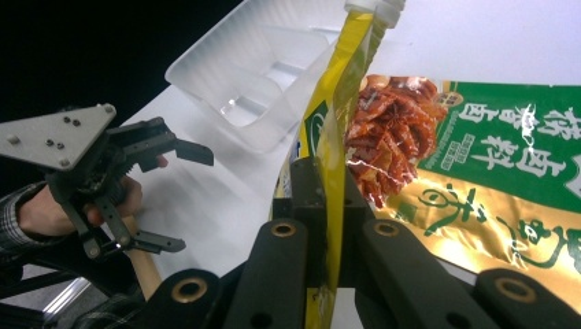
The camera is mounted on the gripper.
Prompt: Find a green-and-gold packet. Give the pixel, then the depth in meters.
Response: (506, 165), 0.208 metres

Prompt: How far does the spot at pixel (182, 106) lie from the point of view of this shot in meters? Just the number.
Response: 0.476

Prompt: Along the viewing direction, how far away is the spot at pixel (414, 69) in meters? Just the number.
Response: 0.318

